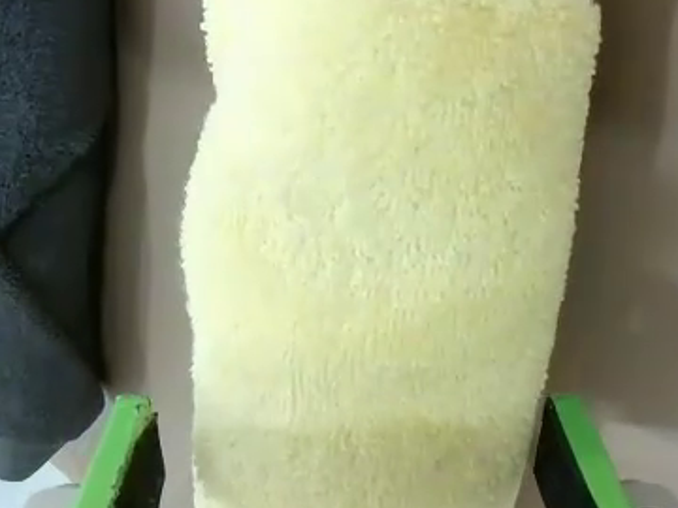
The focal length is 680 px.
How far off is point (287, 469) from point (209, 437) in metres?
0.019

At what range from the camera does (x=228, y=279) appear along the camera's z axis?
0.423 feet

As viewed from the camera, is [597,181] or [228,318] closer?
[228,318]

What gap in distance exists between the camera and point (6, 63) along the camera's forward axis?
218 millimetres

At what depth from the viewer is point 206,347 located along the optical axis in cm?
13.7

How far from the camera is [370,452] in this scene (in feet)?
0.427

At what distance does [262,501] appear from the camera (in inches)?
5.41

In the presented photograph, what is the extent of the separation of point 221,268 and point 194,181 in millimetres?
18

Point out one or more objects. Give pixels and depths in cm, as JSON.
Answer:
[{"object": "pale yellow towel", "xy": [388, 232], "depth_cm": 11.9}]

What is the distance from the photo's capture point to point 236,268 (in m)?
0.128

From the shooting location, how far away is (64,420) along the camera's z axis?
26.9 cm

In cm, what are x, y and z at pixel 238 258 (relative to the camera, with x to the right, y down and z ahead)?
(-1.9, 0.1, 12.7)

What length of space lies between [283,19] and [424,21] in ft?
0.082

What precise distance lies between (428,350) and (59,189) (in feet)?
0.577

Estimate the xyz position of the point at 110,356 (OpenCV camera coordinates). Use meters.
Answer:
(-0.107, 0.048, 0.306)

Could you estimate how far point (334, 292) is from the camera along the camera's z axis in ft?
0.404

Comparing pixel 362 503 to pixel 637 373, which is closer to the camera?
pixel 362 503
